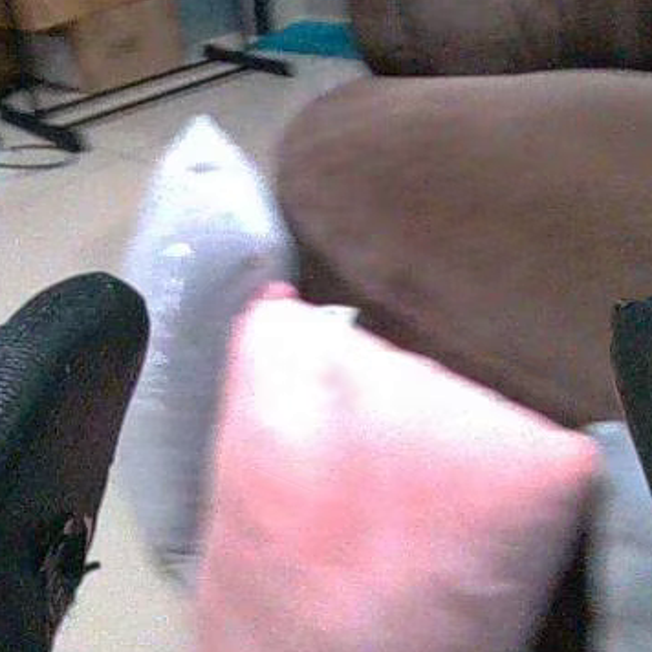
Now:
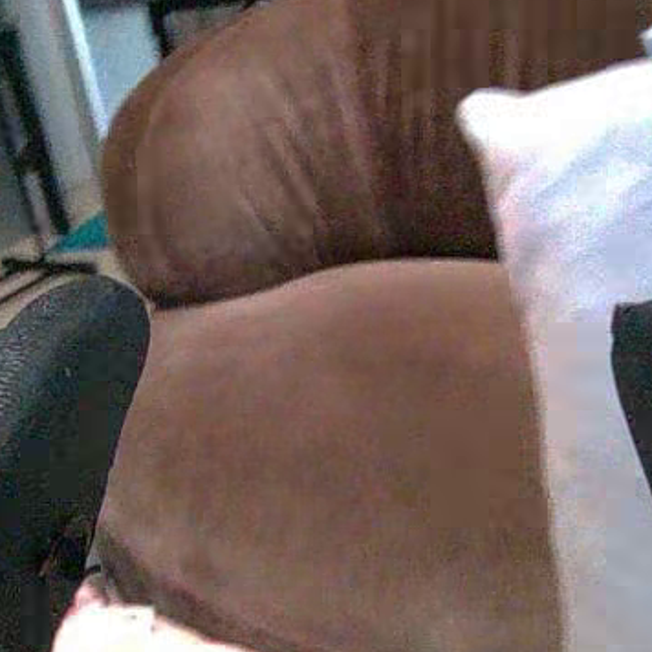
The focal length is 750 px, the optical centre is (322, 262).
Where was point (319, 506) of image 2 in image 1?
[547, 250]
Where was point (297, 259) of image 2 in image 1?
[536, 50]
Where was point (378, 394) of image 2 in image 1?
[625, 166]
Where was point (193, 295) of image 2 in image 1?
[419, 66]
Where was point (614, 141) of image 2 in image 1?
out of view
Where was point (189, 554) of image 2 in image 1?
[398, 272]
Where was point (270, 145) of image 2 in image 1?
out of view
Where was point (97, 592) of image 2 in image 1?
[295, 297]
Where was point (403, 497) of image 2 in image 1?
[644, 257]
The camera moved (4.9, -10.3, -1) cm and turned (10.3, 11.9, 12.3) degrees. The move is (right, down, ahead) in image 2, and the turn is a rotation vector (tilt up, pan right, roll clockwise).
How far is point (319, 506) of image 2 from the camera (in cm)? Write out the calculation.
Same point in image 1: (547, 250)
Lens distortion: small
Without the rotation = (547, 250) rotated by (-10.3, -11.9, -12.3) degrees = (394, 353)
Parallax in y = 353 - 506 = -153 px
Pixels from centre = 353 - 262 = 91 px
Depth = (focal length · move down - pixels from centre · move ahead) / parallax = (750 · (-10.3) - 91 · (-1)) / (-153) = (-7725 - (-91)) / (-153) = -7634 / (-153) = 49.9 cm
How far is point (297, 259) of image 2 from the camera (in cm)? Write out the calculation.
Same point in image 1: (536, 50)
Lens distortion: small
Without the rotation = (536, 50) rotated by (-10.3, -11.9, -12.3) degrees = (339, 172)
Parallax in y = 172 - 259 = -87 px
Pixels from centre = 172 - 262 = -90 px
Depth = (focal length · move down - pixels from centre · move ahead) / parallax = (750 · (-10.3) - (-90) · (-1)) / (-87) = (-7725 - 90) / (-87) = -7815 / (-87) = 89.8 cm
